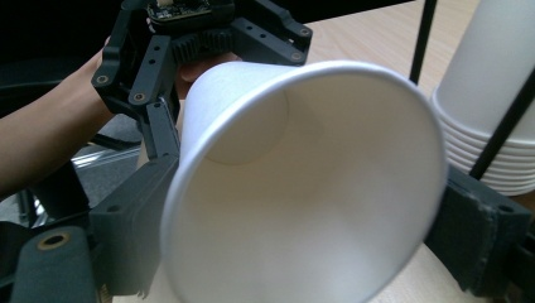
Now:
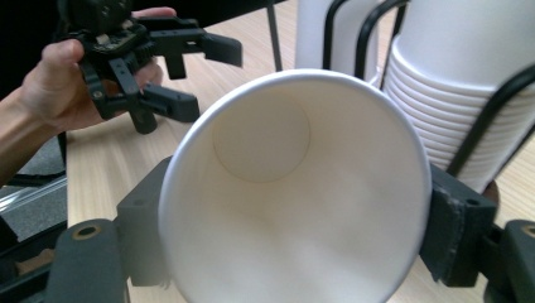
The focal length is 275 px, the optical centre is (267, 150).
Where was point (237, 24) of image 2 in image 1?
[344, 23]
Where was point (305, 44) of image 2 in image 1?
[484, 60]
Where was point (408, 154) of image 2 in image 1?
moved
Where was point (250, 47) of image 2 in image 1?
[357, 51]
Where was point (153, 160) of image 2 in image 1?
hidden
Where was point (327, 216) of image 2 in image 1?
out of view
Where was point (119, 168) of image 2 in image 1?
hidden
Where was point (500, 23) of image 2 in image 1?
out of view
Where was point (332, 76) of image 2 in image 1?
moved
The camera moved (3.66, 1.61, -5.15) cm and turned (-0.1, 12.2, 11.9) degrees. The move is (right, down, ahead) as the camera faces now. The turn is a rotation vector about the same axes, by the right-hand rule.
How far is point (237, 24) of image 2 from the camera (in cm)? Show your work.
In image 1: (344, 23)
Lens distortion: small
Without the rotation = (344, 23) rotated by (0.1, -12.2, -11.9) degrees = (257, 19)
Shift in x = 257 - 237 = 20 px
Pixels from centre = 257 - 267 = -10 px
Depth = (focal length * move right - pixels from centre * move ahead) / shift = (275 * 3.66 - (-10) * (-5.15)) / 20 = (1006.5 - 51.5) / 20 = 955 / 20 = 47.8 cm
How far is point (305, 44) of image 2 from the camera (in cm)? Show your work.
In image 1: (484, 60)
Lens distortion: small
Without the rotation = (484, 60) rotated by (0.1, -12.2, -11.9) degrees = (383, 38)
Shift in x = 383 - 305 = 78 px
Pixels from centre = 383 - 267 = 116 px
Depth = (focal length * move right - pixels from centre * move ahead) / shift = (275 * 3.66 - 116 * (-5.15)) / 78 = (1006.5 - (-597.4)) / 78 = 1603.9 / 78 = 20.6 cm
